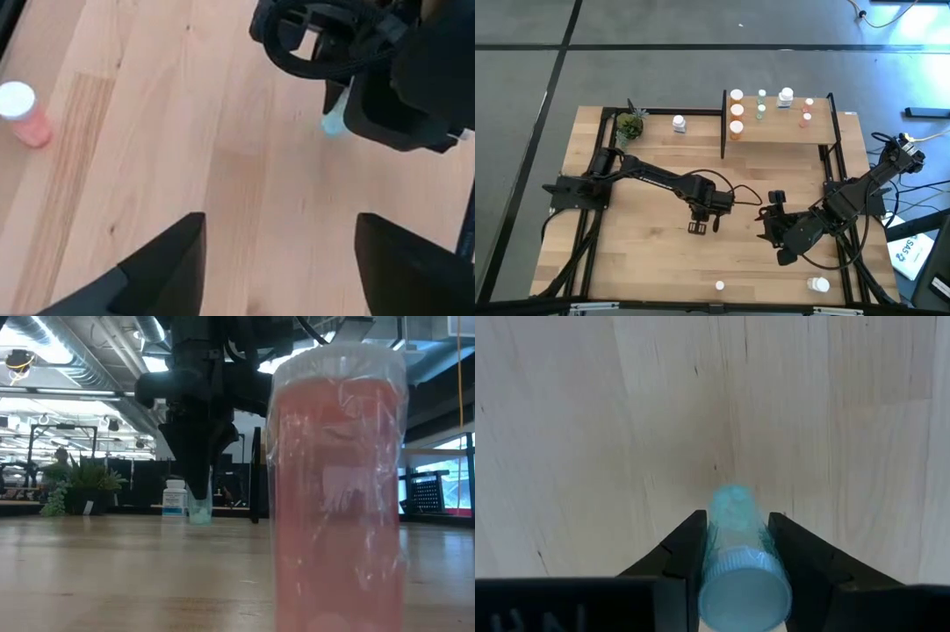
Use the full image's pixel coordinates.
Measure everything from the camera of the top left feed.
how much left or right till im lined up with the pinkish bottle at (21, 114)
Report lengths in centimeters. left by 15.9
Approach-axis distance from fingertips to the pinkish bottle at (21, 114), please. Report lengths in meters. 0.177
